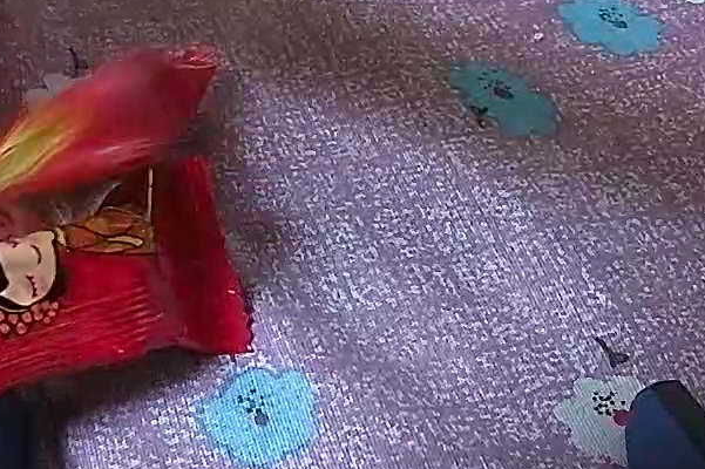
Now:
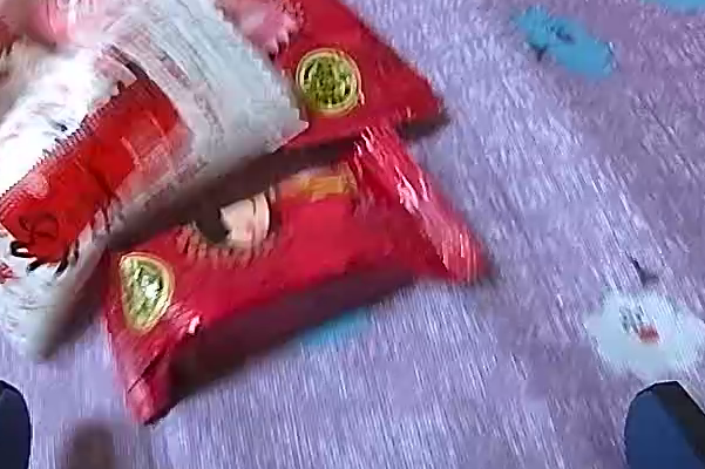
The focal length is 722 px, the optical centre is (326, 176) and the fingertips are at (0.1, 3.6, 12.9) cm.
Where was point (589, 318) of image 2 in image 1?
[560, 407]
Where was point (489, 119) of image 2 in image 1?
[430, 189]
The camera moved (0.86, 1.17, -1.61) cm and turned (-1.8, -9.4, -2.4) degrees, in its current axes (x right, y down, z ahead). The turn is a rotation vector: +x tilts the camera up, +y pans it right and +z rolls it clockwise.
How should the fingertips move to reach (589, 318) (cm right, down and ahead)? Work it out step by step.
Match in image 1: (560, 407)
Lens distortion: noticeable, but triangulation still works here
With the camera's turn undone = (560, 407) rotated by (1.8, 9.4, 2.4) degrees = (686, 410)
Disparity in x = 686 - 589 = 97 px
Pixels from centre = 686 - 326 = 360 px
Depth = (focal length × move right - pixels from centre × move ahead) / disparity = (722 × 0.86 - 360 × (-1.61)) / 97 = (620.92 - (-579.6)) / 97 = 1200.52 / 97 = 12.4 cm
Right of the camera ≈ 4.8 cm
Down from the camera ≈ 2.6 cm
Offset = (right, down, depth) - fingertips = (4.8, 2.6, 12.4) - (0.1, 3.6, 12.9) = (4.7, -1.0, -0.5) cm
Between the fingers? maybe
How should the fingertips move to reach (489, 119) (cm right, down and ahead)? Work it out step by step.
Match in image 1: (430, 189)
Lens distortion: small
With the camera's turn undone = (430, 189) rotated by (1.8, 9.4, 2.4) degrees = (555, 173)
Disparity in x = 555 - 489 = 66 px
Pixels from centre = 555 - 326 = 229 px
Depth = (focal length × move right - pixels from centre × move ahead) / disparity = (722 × 0.86 - 229 × (-1.61)) / 66 = (620.92 - (-368.69)) / 66 = 989.61 / 66 = 15.0 cm
Right of the camera = (x - centre x) × depth / focal length = (489 - 326) × 15.0 / 722 = 3.4 cm
Down from the camera = (y - centre y) × depth / focal length = (119 - 176) × 15.0 / 722 = -1.2 cm
Offset = (right, down, depth) - fingertips = (3.4, -1.2, 15.0) - (0.1, 3.6, 12.9) = (3.3, -4.8, 2.1) cm
Between the fingers? no
